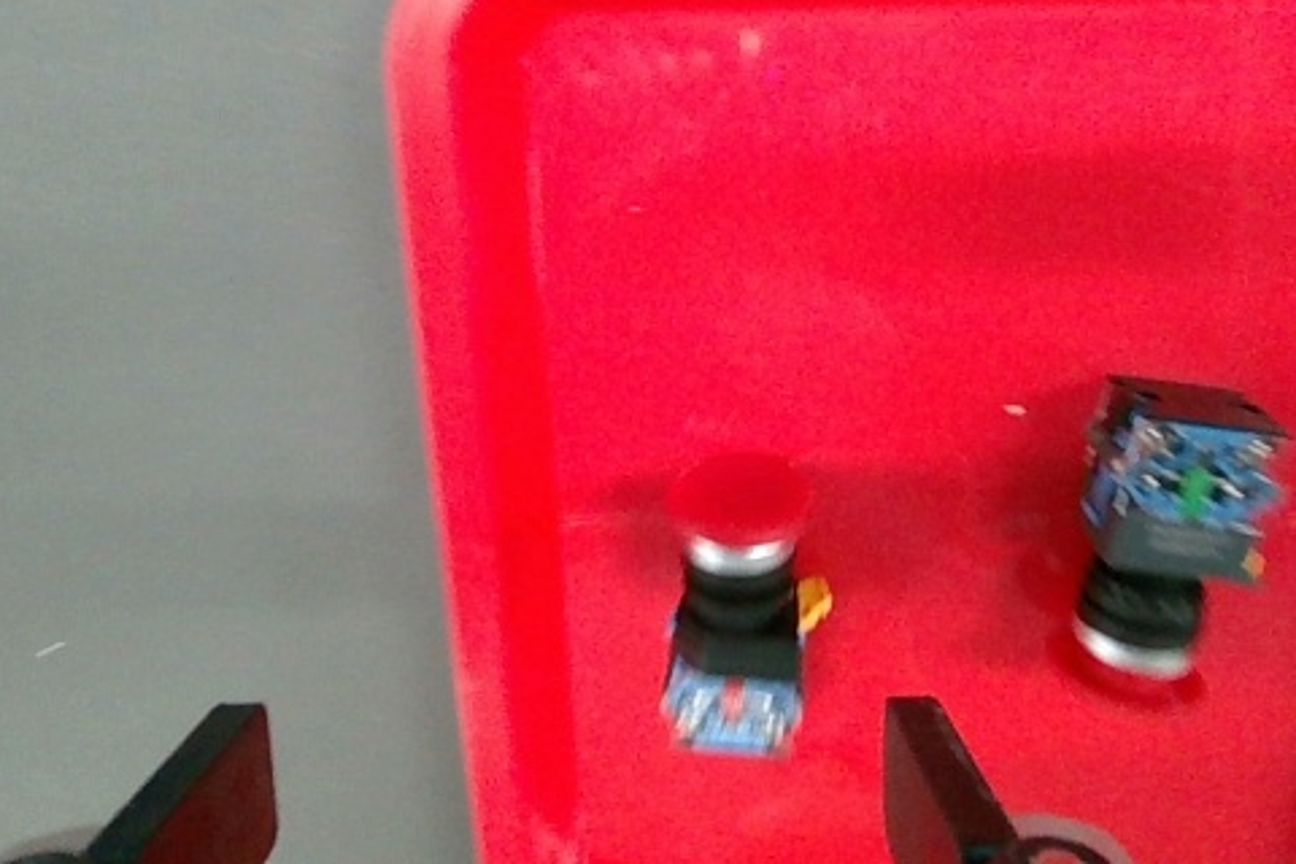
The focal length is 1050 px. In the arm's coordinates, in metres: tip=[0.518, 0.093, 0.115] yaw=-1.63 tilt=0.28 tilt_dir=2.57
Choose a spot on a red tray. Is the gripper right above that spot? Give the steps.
Red tray: pixel (822, 174)
Spot straight below the gripper: (674, 454)
Offset right in the picture ~ 0.037 m
Offset up in the picture ~ 0.076 m
Picture right, in the arm's axes = (cos(yaw), sin(yaw)) = (cos(-1.63), sin(-1.63)) = (-0.059, -0.998)
Picture up, in the arm's axes = (-sin(yaw), cos(yaw)) = (0.998, -0.059)
Move = offset right * picture right + offset up * picture up = 0.037 * (-0.059, -0.998) + 0.076 * (0.998, -0.059) = (0.074, -0.041) m
Target = tip + move = (0.518, 0.093) + (0.074, -0.041) = (0.592, 0.052) m
Distance to move = sqrt(0.074**2 + (-0.041)**2) = 0.085 m
Lined up (within 0.02 m)? 0.085 >= 0.02, so no
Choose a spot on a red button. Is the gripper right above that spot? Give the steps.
Red button: pixel (738, 498)
Spot straight below the gripper: (674, 454)
Offset right in the picture ~ 0.017 m
Offset up in the picture ~ -0.006 m
Picture right, in the arm's axes = (cos(yaw), sin(yaw)) = (cos(-1.63), sin(-1.63)) = (-0.059, -0.998)
Picture up, in the arm's axes = (-sin(yaw), cos(yaw)) = (0.998, -0.059)
Move = offset right * picture right + offset up * picture up = 0.017 * (-0.059, -0.998) + (-0.006) * (0.998, -0.059) = (-0.007, -0.017) m
Target = tip + move = (0.518, 0.093) + (-0.007, -0.017) = (0.511, 0.076) m
Distance to move = sqrt((-0.007)**2 + (-0.017)**2) = 0.018 m
Lined up (within 0.02 m)? 0.018 < 0.02, so yes
